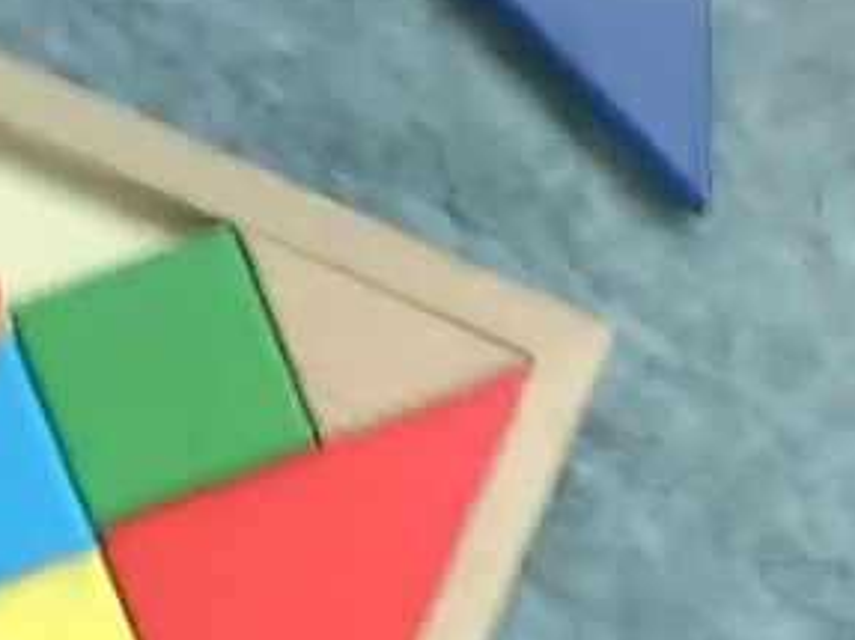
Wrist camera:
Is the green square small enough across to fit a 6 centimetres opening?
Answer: yes
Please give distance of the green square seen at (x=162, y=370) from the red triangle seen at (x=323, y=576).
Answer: 3.8 centimetres
